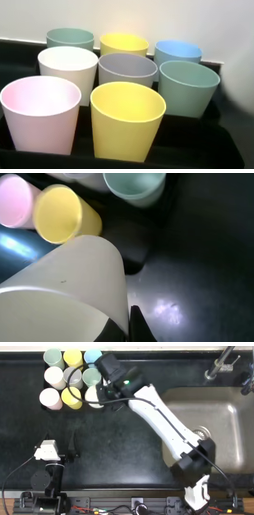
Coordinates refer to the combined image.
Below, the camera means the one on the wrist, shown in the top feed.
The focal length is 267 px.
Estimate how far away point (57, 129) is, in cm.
25.3
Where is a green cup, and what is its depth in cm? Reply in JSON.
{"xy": [188, 87], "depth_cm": 32.6}
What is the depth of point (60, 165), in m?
0.27
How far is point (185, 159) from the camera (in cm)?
33.6
